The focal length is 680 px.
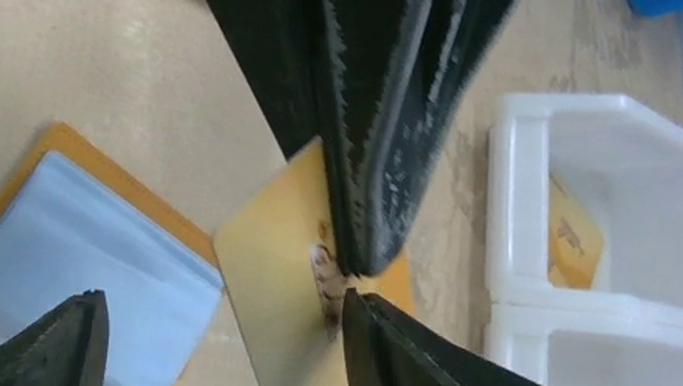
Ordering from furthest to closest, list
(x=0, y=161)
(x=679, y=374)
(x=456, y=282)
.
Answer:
(x=679, y=374) → (x=456, y=282) → (x=0, y=161)

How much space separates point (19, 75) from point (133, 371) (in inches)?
4.91

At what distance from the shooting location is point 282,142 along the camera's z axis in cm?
14.6

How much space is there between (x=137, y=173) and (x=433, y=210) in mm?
187

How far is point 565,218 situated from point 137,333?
0.32m

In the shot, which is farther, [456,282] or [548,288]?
[456,282]

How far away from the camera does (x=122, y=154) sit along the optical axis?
274 millimetres

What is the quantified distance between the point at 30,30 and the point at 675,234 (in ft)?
1.42

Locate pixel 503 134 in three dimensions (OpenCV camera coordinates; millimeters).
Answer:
(91, -34, 406)

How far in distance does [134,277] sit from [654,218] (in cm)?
38.5

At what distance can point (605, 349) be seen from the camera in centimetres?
49.8

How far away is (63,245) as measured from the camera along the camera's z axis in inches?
9.63

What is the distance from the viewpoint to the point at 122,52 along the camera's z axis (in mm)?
279

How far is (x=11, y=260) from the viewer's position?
0.757 ft

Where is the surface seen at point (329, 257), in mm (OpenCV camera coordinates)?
(-3, 14, 147)

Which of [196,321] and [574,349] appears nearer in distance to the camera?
[196,321]

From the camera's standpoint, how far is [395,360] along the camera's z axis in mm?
107

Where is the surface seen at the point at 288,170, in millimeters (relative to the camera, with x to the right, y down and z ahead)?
(-11, -4, 130)

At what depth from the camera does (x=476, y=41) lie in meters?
0.15

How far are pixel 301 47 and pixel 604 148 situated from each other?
0.37 metres

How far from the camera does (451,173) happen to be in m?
0.42

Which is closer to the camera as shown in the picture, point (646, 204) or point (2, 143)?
point (2, 143)

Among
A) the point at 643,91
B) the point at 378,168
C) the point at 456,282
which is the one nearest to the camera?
the point at 378,168
